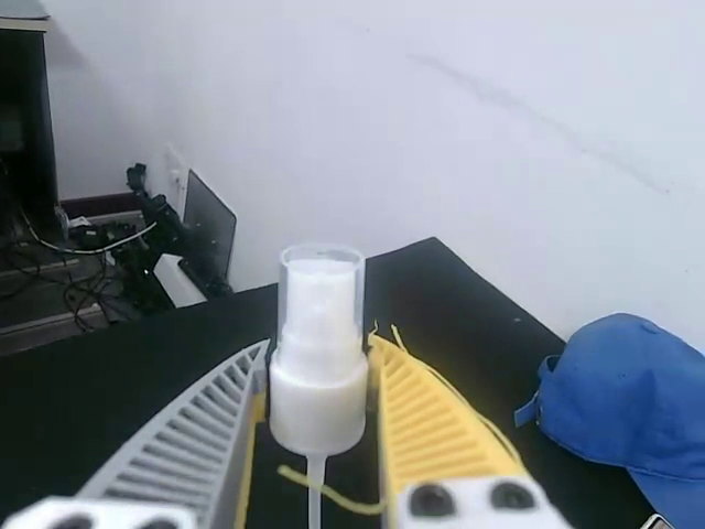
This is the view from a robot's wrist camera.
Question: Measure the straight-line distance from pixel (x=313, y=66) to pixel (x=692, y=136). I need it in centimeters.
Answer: about 61 cm

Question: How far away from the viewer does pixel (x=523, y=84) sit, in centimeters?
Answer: about 62 cm

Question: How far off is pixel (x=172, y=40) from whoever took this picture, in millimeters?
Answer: about 1285 mm

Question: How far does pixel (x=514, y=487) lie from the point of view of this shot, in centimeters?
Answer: about 8 cm

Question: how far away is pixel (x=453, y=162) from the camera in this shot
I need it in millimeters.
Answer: about 720 mm

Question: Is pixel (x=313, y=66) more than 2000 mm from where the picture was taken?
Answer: no

